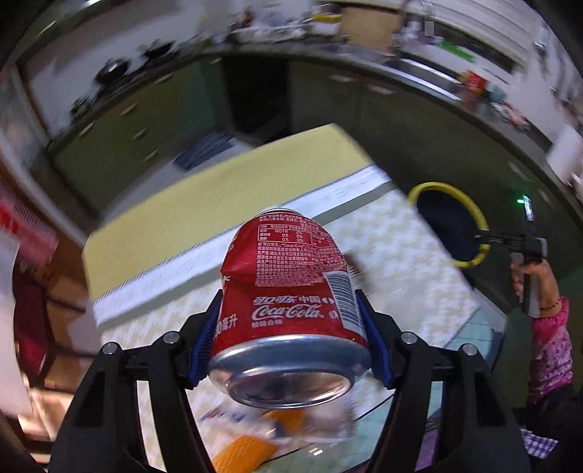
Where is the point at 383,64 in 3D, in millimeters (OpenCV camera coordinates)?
(409, -758, 691)

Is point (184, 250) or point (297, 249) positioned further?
point (184, 250)

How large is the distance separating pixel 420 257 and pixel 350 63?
823 millimetres

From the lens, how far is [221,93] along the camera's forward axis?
4.499 ft

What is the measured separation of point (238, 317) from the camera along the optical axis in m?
0.080

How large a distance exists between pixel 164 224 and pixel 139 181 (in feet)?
5.010

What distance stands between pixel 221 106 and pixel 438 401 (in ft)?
6.462

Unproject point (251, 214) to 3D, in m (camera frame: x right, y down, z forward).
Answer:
(-0.064, -0.042, 0.378)

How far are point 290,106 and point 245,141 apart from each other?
0.679 meters

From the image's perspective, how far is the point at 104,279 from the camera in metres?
0.316

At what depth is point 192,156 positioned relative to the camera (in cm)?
164.8

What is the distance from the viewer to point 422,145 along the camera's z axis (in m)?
0.737

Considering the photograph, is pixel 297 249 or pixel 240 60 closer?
pixel 297 249

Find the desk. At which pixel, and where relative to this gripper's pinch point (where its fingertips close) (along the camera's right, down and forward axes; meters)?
(401, 255), offset (0.178, -0.008, 0.195)

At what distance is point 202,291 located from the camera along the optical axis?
0.309m

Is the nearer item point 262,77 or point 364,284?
point 364,284

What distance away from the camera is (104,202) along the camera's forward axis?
1287 mm

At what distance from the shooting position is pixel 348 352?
71mm
